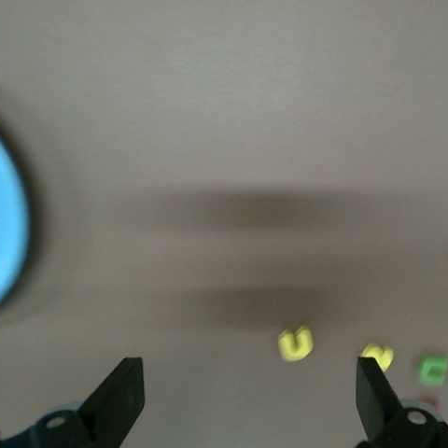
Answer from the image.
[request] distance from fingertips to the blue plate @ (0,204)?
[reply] It measures 22 centimeters.
